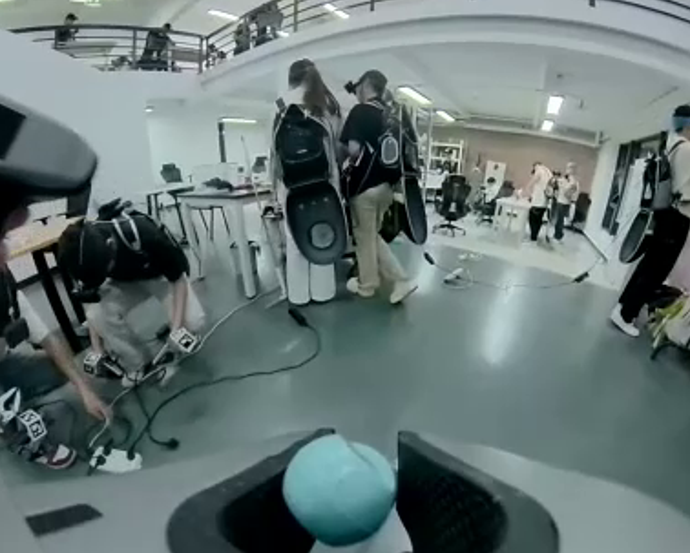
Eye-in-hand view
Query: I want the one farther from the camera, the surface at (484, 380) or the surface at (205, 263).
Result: the surface at (205, 263)
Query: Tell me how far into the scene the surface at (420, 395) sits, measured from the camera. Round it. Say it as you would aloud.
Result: four feet
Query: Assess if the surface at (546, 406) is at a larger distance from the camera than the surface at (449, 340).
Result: no
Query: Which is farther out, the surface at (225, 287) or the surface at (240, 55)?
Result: the surface at (240, 55)
